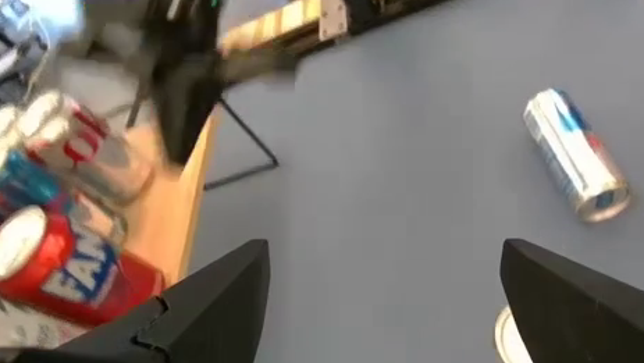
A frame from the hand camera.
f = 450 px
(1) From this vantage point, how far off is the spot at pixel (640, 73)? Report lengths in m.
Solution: Depth: 0.480 m.
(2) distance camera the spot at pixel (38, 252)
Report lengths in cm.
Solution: That's 31.2 cm.
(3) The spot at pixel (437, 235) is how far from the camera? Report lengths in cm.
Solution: 48.4 cm from the camera.
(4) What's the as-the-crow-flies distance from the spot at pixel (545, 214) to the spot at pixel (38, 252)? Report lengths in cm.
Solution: 43.7 cm or so.
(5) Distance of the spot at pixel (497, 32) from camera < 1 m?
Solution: yes
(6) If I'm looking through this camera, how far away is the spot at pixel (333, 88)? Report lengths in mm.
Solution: It's about 716 mm away.
